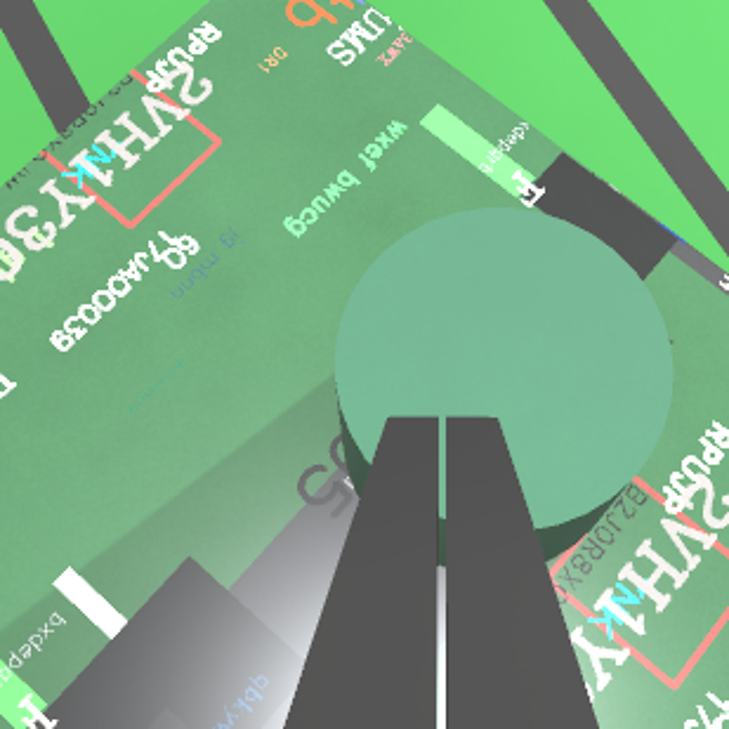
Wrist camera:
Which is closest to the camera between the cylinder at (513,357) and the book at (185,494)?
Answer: The cylinder.
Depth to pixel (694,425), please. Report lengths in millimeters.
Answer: 231 millimeters.
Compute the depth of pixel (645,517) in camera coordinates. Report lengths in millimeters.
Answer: 226 millimeters.
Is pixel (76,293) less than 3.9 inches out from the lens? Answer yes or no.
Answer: No.
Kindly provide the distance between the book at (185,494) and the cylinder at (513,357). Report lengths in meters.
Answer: 0.070 meters.
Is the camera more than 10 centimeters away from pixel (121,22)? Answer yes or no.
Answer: Yes.
